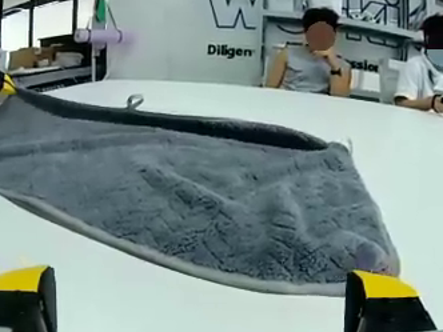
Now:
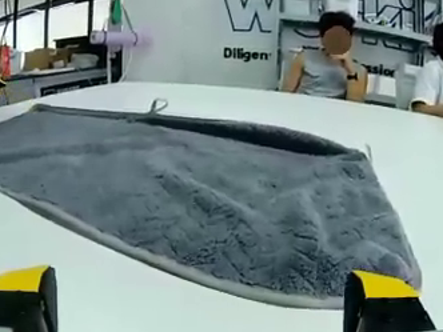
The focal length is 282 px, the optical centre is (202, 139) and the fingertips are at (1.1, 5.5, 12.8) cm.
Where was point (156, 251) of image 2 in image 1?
[138, 241]
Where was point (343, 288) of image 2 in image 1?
[322, 276]
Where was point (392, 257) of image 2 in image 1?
[370, 245]
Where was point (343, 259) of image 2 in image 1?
[320, 247]
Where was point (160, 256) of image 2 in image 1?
[142, 246]
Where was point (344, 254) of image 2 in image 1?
[322, 242]
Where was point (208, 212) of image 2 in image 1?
[190, 204]
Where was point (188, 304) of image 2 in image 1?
[176, 296]
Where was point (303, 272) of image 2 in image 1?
[280, 259]
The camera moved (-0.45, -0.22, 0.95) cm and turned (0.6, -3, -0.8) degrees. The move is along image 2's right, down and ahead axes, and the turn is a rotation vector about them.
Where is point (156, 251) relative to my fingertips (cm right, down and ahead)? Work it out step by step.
Match in image 1: (138, 241)
Lens distortion: small
Corrected for the turn = (138, 241) rotated by (-0.6, 3, 0.8) degrees = (152, 242)
Parallax in y = 242 − 251 = -9 px, too small to triangulate
Depth ≈ 18.9 cm
Right of the camera ≈ -3.3 cm
Down from the camera ≈ 8.0 cm
Offset = (right, down, depth) − fingertips = (-3.3, 8.0, 18.9) − (1.1, 5.5, 12.8) = (-4.4, 2.5, 6.1) cm
If I closed now, would that point be between the fingertips? no
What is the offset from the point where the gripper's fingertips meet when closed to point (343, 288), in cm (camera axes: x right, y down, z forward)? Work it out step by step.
Match in image 1: (322, 276)
Lens distortion: too large to triangulate
Depth ≈ 14.6 cm
Right of the camera ≈ 9.0 cm
Down from the camera ≈ 9.6 cm
Offset = (right, down, depth) − fingertips = (9.0, 9.6, 14.6) − (1.1, 5.5, 12.8) = (7.9, 4.1, 1.8) cm
If I closed now, would that point be between the fingertips? no
